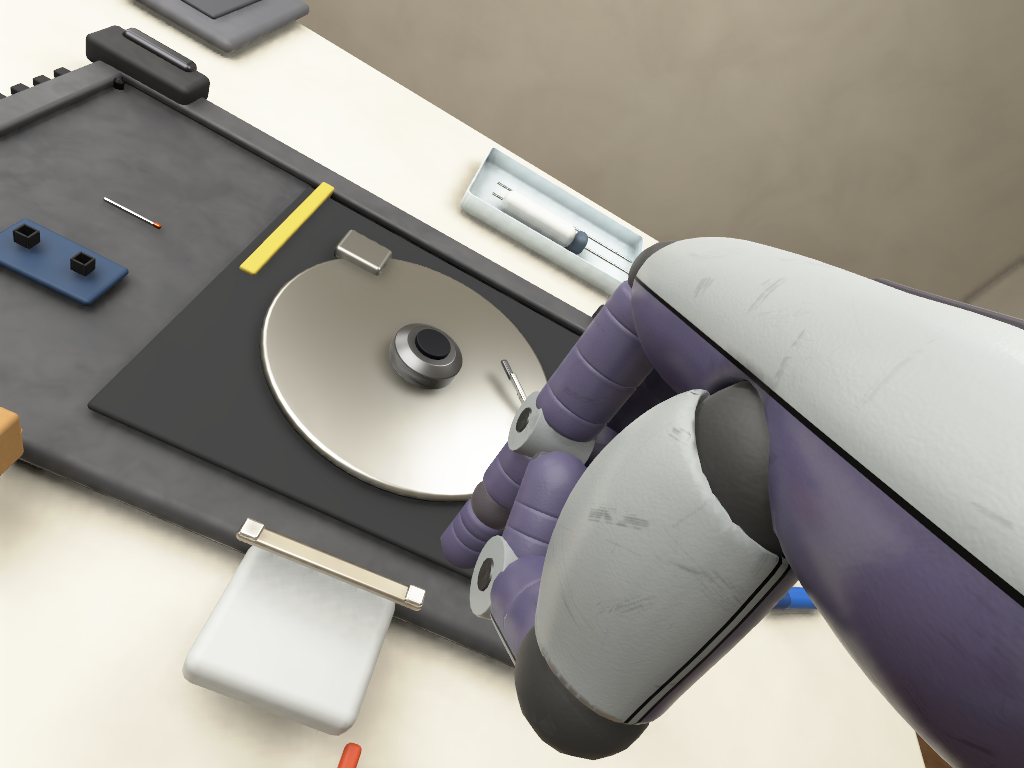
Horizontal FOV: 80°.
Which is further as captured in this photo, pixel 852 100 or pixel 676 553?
pixel 852 100

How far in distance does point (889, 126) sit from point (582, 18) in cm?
124.7

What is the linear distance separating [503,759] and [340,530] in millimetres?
237

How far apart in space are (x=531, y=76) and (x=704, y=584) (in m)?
2.692

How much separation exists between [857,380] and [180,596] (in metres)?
0.531

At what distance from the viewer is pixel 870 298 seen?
0.253ft

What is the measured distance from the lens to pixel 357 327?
66.4cm

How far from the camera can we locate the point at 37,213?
1.935 ft

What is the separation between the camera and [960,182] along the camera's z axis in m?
2.420

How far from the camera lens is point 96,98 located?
72.5 centimetres

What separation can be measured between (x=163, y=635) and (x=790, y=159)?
269.8 cm

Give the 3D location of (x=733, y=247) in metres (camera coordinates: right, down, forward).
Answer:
(0.040, -0.024, 0.109)

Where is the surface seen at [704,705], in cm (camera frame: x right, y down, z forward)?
(20.2, 33.8, 63.9)

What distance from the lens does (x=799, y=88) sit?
7.570 ft

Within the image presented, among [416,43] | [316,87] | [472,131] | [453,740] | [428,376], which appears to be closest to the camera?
[453,740]

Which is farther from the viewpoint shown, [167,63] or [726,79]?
[726,79]

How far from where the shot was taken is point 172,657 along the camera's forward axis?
1.468 ft

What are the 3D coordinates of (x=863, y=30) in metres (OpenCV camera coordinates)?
(1.244, -1.251, 2.152)

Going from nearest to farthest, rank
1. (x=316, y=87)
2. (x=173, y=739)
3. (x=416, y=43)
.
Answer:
(x=173, y=739) < (x=316, y=87) < (x=416, y=43)

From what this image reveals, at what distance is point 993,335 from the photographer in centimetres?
6.5

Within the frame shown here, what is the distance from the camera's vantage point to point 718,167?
2.555 m

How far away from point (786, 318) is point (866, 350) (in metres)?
0.015

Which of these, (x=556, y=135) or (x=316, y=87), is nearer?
(x=316, y=87)
